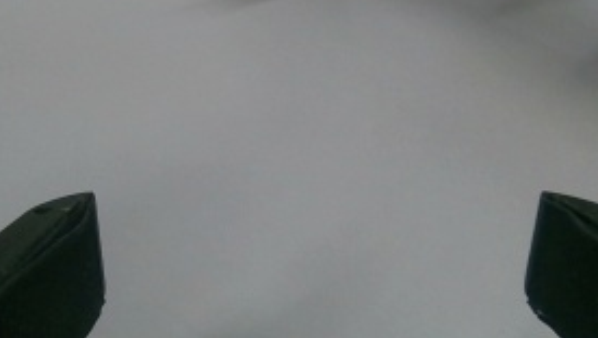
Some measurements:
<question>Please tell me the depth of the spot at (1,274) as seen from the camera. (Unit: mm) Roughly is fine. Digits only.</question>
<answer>60</answer>
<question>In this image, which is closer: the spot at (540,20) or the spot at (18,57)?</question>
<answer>spot at (18,57)</answer>
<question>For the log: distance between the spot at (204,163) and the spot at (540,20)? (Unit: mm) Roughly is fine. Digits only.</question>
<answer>270</answer>
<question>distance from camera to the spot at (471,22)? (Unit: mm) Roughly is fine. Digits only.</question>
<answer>319</answer>
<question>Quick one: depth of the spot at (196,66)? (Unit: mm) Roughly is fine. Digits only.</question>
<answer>236</answer>
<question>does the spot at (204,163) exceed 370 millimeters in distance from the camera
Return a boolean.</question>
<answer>false</answer>
